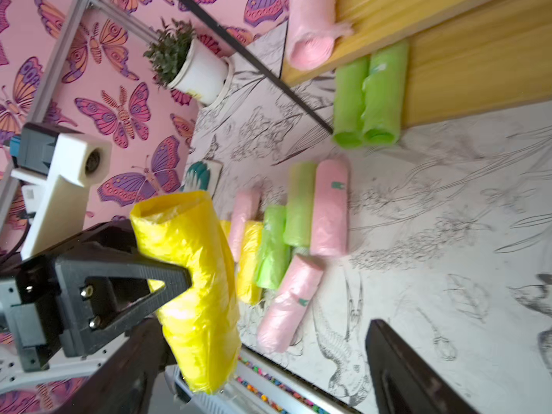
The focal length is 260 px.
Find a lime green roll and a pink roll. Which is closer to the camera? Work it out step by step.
Lime green roll: at (273, 251), depth ≈ 44.2 cm
Pink roll: at (283, 317), depth ≈ 39.0 cm
Compare the depths: 39.0 < 44.2
Closer to the camera: pink roll
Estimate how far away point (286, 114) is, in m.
0.577
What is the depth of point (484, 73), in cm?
32.3
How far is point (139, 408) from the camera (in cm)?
8.2
